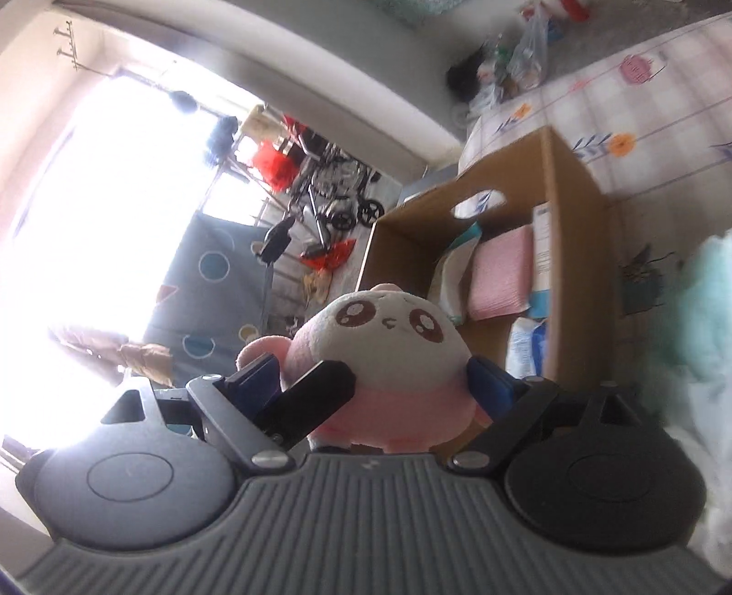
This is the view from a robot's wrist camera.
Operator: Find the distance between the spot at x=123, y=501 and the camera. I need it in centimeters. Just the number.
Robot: 3.8
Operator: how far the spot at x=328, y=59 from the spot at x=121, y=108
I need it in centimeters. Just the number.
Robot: 224.9
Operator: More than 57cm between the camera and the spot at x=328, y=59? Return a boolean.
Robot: True
